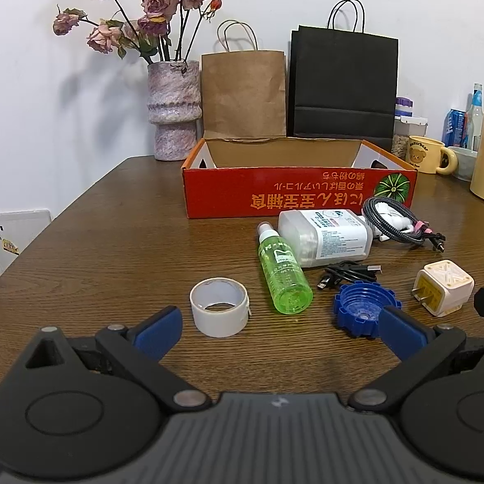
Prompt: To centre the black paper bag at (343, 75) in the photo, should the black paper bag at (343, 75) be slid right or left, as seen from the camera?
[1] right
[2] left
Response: [2]

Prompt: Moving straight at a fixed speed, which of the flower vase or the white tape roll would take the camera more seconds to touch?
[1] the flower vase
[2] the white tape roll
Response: [1]

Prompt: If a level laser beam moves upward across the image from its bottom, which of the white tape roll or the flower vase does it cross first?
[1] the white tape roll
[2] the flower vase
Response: [1]

